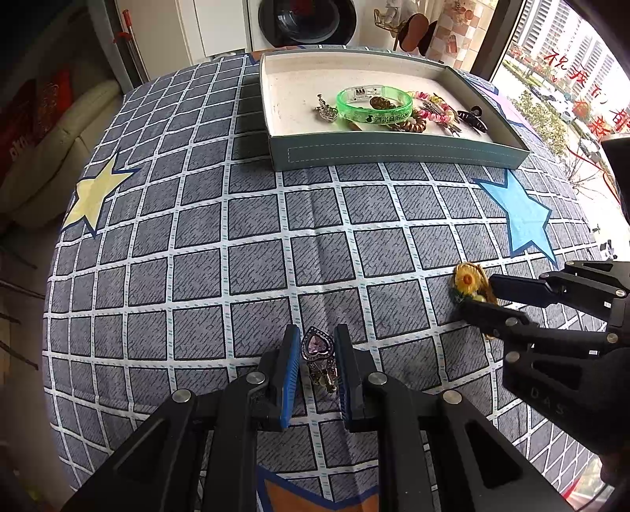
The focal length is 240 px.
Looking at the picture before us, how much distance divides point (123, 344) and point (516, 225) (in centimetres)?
35.5

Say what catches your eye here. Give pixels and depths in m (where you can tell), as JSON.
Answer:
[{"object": "hair tie", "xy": [466, 279]}, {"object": "dark heart-shaped clip", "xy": [317, 348], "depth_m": 0.131}, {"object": "green bangle", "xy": [374, 104]}, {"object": "shallow grey-blue box", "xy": [393, 151], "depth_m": 0.177}]

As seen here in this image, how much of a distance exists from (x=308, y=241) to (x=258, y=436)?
129mm

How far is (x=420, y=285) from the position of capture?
15.3cm

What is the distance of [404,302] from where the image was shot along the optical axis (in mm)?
149

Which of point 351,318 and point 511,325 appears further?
point 351,318

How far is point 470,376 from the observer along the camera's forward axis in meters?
0.131

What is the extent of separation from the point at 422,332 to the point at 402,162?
0.146m

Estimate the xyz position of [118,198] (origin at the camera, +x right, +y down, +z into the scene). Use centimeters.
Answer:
(-19.8, -7.1, 17.4)

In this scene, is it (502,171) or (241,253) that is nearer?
(241,253)

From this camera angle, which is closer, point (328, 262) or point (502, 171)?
point (328, 262)

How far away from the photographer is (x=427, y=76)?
0.268 m

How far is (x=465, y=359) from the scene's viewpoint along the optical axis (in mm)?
135

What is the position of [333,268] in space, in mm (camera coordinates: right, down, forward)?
(10, -1, 155)

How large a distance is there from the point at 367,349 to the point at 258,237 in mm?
101

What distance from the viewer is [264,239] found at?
0.160 metres

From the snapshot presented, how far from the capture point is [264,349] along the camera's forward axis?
135 mm

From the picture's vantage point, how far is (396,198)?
0.177 metres
